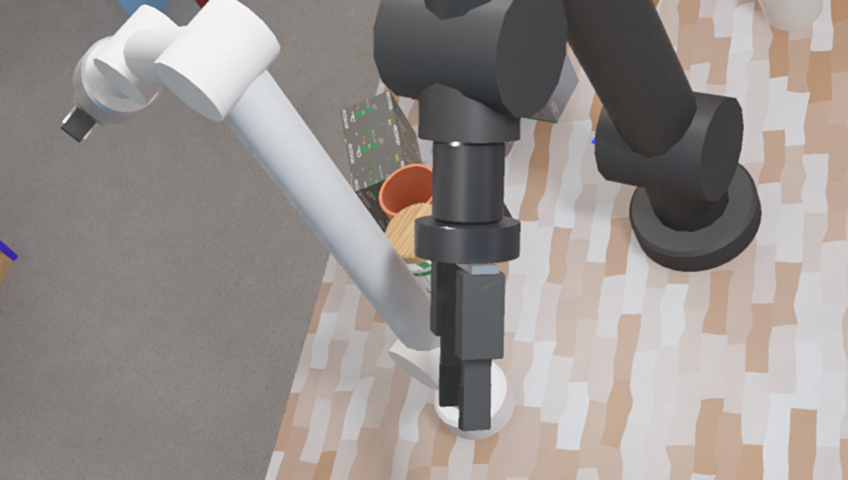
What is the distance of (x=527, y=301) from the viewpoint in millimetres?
1236

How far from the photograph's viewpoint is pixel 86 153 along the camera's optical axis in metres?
2.977

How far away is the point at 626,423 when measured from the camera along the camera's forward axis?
111.8cm

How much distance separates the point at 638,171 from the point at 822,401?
258 millimetres

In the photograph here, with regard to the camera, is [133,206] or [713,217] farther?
[133,206]

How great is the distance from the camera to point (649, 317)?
1172mm

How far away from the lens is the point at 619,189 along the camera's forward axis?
1272 millimetres

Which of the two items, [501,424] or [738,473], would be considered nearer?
[738,473]

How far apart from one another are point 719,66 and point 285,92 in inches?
64.87

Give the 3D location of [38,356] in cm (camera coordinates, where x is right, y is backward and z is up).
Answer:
(-84.2, -263.9, -25.5)

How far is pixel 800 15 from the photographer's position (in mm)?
1283

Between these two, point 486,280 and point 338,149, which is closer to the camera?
point 486,280

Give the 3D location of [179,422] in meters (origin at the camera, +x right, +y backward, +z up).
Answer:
(-0.483, -2.384, -0.360)

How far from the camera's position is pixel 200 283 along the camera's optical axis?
8.455 ft

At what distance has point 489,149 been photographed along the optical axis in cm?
85.7

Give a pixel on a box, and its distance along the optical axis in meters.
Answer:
(377, 148), 1.325 meters

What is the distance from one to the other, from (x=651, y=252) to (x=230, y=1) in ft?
1.824

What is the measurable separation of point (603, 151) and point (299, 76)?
1817 millimetres
